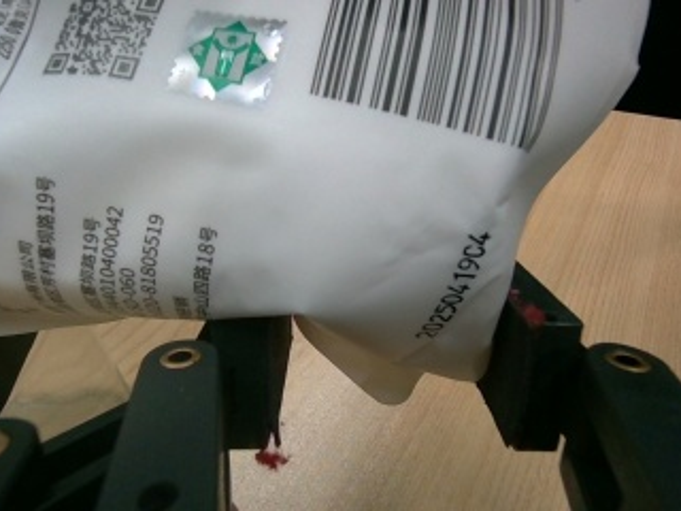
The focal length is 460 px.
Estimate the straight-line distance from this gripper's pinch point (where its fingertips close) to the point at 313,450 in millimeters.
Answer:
78

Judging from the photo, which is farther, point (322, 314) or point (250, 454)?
point (250, 454)

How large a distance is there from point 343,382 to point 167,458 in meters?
0.137

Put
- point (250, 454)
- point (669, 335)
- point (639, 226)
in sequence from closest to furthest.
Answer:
point (250, 454)
point (669, 335)
point (639, 226)

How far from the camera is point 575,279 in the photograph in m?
0.219

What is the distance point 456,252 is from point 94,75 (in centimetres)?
4.9

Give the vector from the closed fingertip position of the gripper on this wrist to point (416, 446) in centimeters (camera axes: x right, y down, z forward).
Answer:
(1.9, 5.8, 4.6)

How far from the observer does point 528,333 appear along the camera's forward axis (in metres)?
0.071

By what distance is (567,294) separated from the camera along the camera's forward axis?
21.2 centimetres

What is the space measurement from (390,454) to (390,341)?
0.340ft

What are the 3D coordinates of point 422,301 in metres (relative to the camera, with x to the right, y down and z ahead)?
(0.011, 0.006, 0.065)

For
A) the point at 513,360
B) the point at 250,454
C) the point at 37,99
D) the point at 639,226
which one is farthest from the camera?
the point at 639,226

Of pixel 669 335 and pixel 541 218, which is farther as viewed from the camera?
pixel 541 218

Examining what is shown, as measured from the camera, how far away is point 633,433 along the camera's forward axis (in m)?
0.054

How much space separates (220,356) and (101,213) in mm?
26

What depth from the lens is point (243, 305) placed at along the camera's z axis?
64 millimetres

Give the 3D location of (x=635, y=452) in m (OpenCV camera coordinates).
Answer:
(0.033, 0.022, 0.052)

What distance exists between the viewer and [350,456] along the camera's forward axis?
6.21 inches

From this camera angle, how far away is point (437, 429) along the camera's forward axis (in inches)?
6.46

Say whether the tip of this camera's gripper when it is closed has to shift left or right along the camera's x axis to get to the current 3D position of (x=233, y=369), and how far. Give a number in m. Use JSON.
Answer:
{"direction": "left", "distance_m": 0.023}

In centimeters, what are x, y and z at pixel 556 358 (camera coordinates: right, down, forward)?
(3.3, 1.6, 7.1)

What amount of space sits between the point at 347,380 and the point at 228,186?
13.9 cm

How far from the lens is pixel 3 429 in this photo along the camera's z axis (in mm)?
54

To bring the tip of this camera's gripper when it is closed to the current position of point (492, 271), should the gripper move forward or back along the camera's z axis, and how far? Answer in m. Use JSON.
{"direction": "back", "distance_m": 0.049}

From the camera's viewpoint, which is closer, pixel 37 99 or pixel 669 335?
pixel 37 99

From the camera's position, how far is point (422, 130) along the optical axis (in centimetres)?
5.7
